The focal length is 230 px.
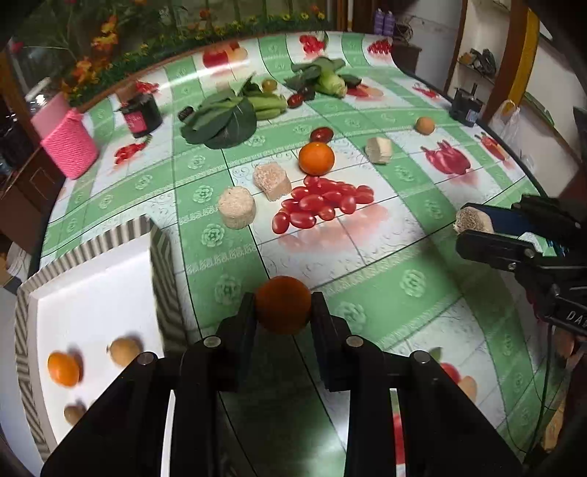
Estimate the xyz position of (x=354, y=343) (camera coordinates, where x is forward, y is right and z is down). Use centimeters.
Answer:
(7.5, 2.7, 3.9)

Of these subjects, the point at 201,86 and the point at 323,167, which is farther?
the point at 201,86

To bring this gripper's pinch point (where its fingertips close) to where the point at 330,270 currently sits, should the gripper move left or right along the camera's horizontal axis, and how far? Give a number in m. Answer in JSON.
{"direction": "right", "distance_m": 0.034}

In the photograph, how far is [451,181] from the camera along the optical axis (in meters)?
0.200

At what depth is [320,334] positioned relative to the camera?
86mm

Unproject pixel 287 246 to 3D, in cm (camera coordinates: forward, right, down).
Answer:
(16.8, 0.4, 0.4)

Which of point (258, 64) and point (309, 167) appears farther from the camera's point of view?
point (258, 64)

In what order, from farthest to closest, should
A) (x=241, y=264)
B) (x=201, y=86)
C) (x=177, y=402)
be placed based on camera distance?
(x=201, y=86)
(x=241, y=264)
(x=177, y=402)

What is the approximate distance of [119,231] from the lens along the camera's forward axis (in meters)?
0.141

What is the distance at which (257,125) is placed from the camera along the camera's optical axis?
0.253 metres

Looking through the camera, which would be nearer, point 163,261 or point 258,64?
point 163,261

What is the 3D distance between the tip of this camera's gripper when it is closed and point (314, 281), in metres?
0.032

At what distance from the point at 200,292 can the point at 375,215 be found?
0.150 m

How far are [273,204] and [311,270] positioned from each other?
0.066m

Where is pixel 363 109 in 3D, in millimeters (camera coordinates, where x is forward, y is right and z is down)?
(273, 118, -189)

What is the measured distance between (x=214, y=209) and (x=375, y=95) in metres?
0.330

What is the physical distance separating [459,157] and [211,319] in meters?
0.344

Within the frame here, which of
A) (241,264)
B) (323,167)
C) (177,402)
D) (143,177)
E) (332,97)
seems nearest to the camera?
(177,402)

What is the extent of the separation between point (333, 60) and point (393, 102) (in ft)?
0.421

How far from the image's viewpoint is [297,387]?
4.62 inches

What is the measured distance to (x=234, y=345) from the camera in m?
0.078

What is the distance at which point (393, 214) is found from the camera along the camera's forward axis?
0.178 m

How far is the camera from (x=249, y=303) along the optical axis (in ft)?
0.346

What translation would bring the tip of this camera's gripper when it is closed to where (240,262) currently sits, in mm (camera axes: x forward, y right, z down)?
(32, -30, -19)

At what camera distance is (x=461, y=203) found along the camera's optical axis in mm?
183

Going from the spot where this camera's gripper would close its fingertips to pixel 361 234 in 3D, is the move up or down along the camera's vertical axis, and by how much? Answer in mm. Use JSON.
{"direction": "up", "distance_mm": 39}

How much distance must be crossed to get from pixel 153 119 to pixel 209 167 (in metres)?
0.170
